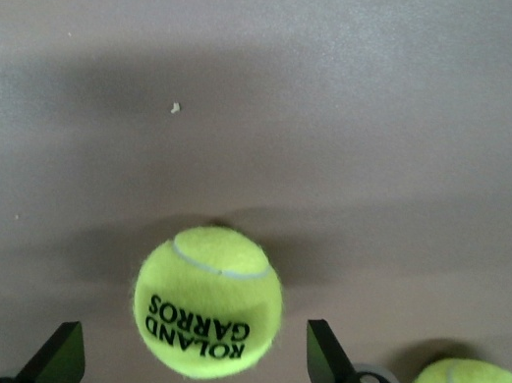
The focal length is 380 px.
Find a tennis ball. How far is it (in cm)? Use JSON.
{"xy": [209, 301], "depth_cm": 15.1}
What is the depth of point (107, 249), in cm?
21.1
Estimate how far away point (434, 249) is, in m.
0.198
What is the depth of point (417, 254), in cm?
20.0
